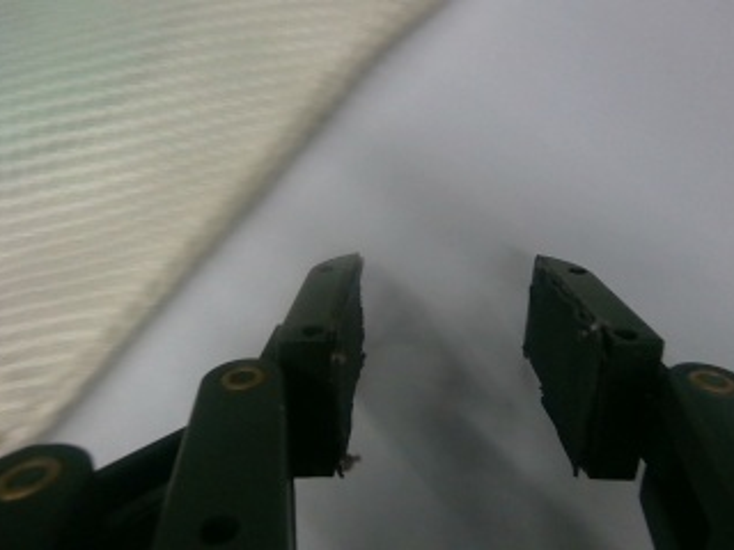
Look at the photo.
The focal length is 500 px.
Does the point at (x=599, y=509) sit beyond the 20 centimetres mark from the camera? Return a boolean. False
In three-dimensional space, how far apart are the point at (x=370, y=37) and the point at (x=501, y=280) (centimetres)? 8.2 centimetres.
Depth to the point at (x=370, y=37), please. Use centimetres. 14.6 centimetres.
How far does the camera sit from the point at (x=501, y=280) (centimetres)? 12.3 centimetres.
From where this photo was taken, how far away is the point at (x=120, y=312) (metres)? 0.121 metres.
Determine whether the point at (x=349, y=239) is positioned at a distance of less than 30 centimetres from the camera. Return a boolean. True
